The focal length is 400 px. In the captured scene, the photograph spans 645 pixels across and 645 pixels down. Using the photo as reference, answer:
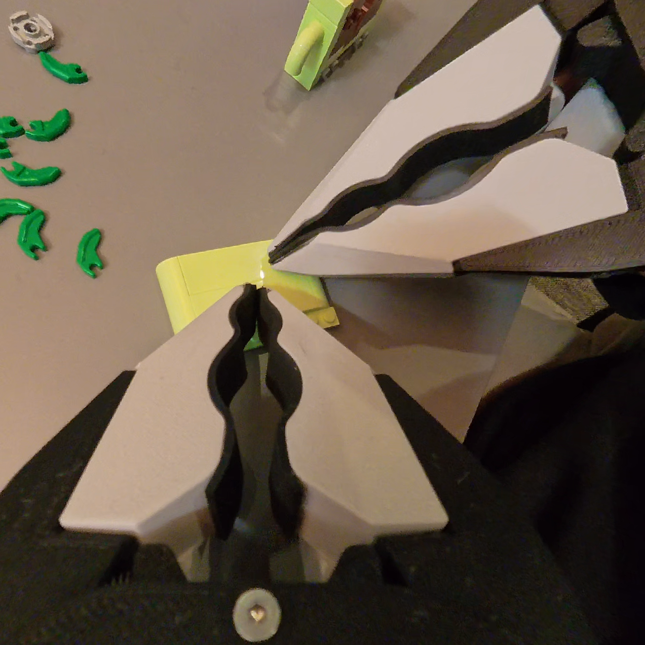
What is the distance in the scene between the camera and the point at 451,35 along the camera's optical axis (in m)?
0.130

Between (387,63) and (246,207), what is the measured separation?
0.428 feet

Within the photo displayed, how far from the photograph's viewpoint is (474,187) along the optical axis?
12.4 cm

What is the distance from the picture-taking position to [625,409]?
181 mm

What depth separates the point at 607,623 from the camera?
0.133m

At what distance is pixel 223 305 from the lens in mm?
117

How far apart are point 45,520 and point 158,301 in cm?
9.7

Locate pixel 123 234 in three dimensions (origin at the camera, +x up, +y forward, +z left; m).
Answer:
(0.034, 0.146, 0.079)

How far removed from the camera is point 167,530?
0.195 feet

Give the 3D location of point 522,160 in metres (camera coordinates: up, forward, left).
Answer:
(0.044, 0.121, -0.052)

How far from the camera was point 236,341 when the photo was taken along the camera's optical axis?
103mm

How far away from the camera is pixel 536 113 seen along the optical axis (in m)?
0.125

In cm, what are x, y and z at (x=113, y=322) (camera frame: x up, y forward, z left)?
(0.0, 13.5, 7.8)

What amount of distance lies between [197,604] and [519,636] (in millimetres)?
42

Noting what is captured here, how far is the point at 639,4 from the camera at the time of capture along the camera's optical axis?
11.3cm
